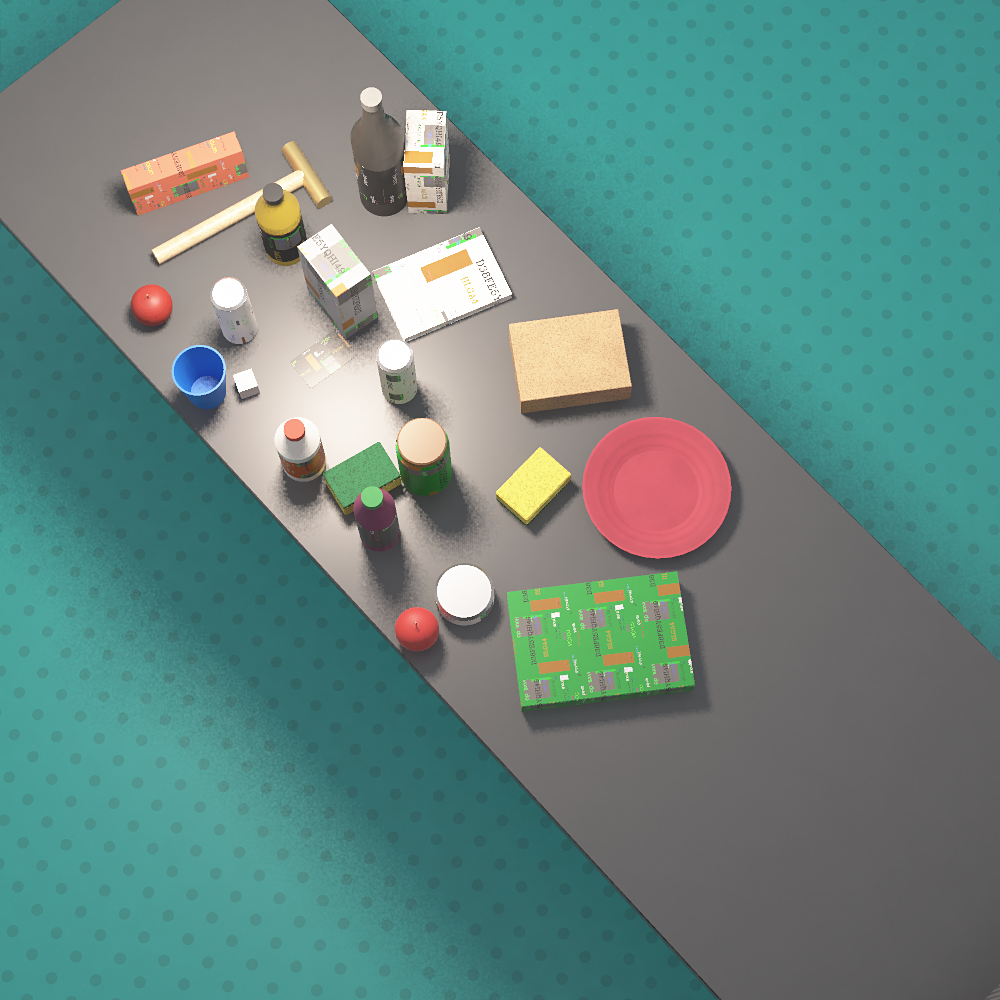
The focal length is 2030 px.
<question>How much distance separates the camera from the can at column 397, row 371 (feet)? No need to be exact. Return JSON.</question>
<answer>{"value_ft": 9}</answer>
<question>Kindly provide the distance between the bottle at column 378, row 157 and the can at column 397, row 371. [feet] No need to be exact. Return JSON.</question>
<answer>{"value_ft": 1}</answer>
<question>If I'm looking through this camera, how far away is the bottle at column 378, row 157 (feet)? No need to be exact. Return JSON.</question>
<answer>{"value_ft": 10}</answer>
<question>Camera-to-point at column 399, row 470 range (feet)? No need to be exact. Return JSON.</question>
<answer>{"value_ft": 10}</answer>
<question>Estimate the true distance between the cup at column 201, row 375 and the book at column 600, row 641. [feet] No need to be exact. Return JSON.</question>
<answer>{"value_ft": 2}</answer>
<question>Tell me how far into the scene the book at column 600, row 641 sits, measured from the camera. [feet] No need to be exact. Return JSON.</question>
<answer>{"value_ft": 9}</answer>
